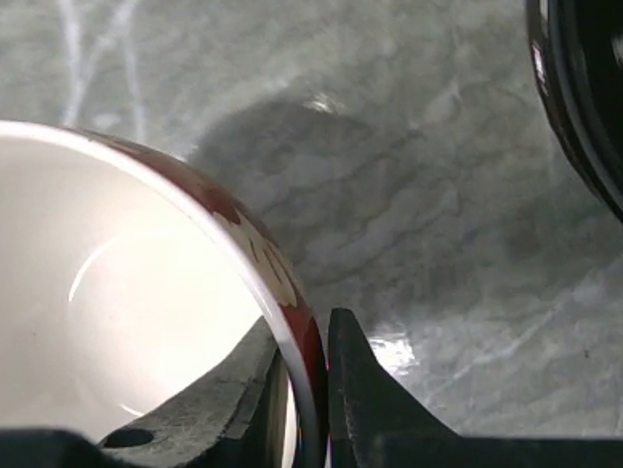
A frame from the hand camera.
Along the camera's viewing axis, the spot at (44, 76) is 21 centimetres out.
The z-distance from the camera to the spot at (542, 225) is 17 centimetres.
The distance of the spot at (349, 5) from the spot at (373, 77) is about 2 centimetres.
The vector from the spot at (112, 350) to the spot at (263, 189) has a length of 6 centimetres.
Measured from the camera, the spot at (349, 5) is 18 centimetres away.
